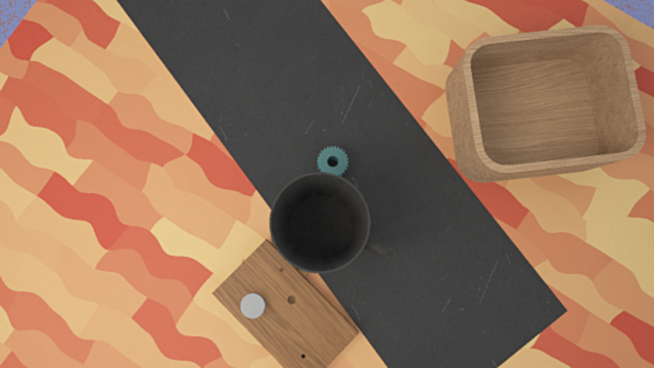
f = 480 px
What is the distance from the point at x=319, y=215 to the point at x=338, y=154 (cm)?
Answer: 7.3
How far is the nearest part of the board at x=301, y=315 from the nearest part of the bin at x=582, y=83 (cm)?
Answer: 21.4
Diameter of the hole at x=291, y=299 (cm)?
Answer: 0.9
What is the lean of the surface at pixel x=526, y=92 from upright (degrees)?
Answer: 90
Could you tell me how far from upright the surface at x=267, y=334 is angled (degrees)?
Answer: 90
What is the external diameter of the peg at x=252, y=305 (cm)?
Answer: 2.6
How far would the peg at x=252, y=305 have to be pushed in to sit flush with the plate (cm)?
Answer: 0.8
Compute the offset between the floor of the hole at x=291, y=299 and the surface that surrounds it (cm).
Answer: 0.6
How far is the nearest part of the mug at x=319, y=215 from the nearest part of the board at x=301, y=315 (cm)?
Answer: 1.4
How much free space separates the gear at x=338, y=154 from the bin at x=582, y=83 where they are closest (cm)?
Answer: 12.7
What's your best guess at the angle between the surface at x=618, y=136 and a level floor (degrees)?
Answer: 90
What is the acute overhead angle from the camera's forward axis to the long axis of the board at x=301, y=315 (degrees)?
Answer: 46
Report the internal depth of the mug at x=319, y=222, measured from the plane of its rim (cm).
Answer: 11.6
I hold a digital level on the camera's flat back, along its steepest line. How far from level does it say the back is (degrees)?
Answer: 7
